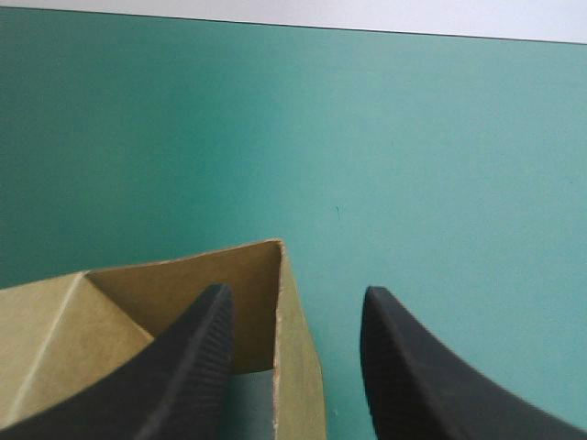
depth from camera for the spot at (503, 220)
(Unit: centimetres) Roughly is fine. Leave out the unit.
41
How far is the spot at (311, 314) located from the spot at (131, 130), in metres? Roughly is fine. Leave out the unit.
0.26
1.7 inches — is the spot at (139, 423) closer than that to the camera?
no
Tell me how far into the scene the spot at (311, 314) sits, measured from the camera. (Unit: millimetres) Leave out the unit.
388
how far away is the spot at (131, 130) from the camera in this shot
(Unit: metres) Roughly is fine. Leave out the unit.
0.47
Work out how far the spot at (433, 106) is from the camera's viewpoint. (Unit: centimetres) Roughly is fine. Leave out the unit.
46
